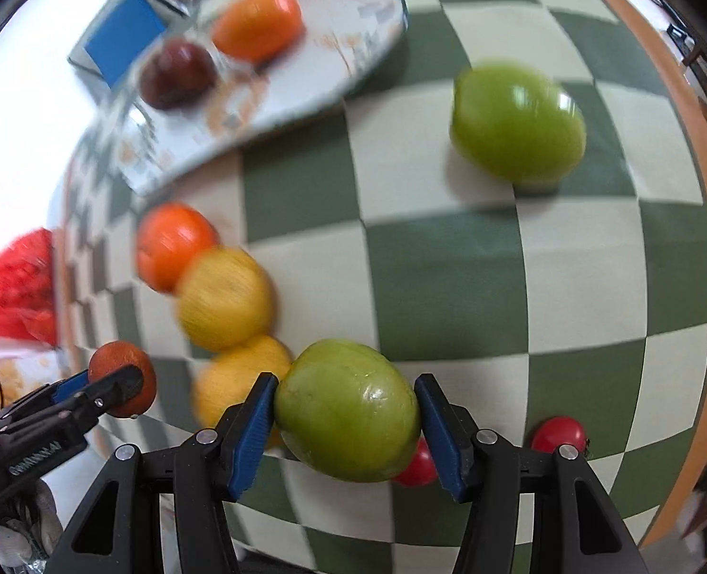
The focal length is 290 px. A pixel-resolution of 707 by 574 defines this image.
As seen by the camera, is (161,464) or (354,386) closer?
(161,464)

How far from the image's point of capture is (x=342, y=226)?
162 mm

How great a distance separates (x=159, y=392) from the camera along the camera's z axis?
0.239 m

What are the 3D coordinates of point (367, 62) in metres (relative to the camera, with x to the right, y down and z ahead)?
(0.009, -0.122, 0.125)

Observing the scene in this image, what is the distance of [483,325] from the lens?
0.453ft

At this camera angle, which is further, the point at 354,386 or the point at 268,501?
the point at 268,501

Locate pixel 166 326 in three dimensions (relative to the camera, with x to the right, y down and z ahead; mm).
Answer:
(-168, 34, 224)

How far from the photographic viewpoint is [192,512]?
1.55 inches

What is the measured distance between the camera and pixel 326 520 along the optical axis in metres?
0.178

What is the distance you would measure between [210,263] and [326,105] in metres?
0.106

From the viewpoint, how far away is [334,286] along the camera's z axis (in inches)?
6.50

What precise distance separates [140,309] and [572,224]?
35.4 centimetres

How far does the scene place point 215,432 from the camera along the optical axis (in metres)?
0.071

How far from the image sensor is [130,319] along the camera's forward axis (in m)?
0.251

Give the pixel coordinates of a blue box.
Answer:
[124, 38]

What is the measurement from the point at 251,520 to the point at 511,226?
32.8 centimetres

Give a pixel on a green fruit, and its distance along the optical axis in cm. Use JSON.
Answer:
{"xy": [346, 411], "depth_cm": 8.7}

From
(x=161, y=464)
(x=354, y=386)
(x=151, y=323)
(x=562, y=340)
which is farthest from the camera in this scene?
(x=151, y=323)

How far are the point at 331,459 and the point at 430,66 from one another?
20.7 centimetres
